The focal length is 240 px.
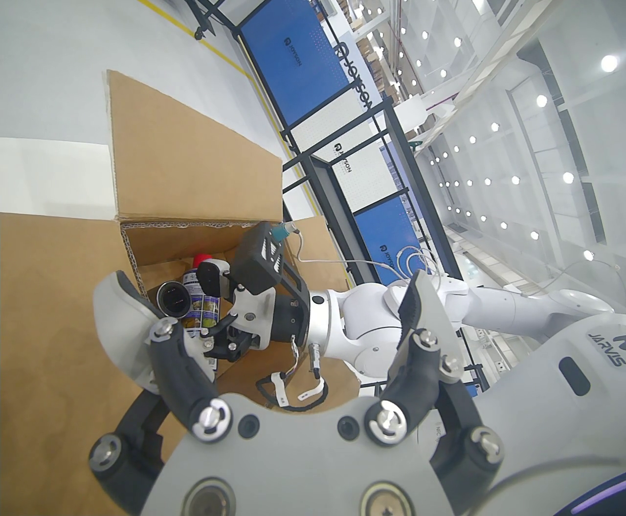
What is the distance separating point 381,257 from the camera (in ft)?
9.652

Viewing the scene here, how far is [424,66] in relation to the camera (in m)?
4.415

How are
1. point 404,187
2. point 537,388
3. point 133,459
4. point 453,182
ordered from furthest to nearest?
point 453,182
point 404,187
point 537,388
point 133,459

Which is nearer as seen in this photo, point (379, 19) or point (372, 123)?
point (372, 123)

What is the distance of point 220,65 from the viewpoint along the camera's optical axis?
224.8cm

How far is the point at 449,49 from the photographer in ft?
12.884

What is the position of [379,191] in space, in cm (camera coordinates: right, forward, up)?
(93.6, 273.3, 82.7)

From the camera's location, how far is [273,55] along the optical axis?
2800 millimetres

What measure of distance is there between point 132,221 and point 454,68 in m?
6.061

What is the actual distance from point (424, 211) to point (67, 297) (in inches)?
38.24

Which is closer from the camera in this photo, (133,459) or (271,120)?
(133,459)

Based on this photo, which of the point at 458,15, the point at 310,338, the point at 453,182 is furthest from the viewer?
the point at 453,182

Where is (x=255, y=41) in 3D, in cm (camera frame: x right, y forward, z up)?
(-56.1, 283.1, 280.9)

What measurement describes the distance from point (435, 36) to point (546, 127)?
2.558 meters

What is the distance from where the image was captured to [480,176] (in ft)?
16.376

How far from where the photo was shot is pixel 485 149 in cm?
457.4

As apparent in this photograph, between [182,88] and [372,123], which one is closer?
[182,88]

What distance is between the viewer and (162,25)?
164.7 cm

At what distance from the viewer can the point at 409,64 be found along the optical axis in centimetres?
442.5

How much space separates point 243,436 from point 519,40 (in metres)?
5.394

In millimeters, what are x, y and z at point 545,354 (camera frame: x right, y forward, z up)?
(394, 344, -147)

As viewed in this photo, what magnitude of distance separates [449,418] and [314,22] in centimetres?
374.3

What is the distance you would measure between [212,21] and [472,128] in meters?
5.055
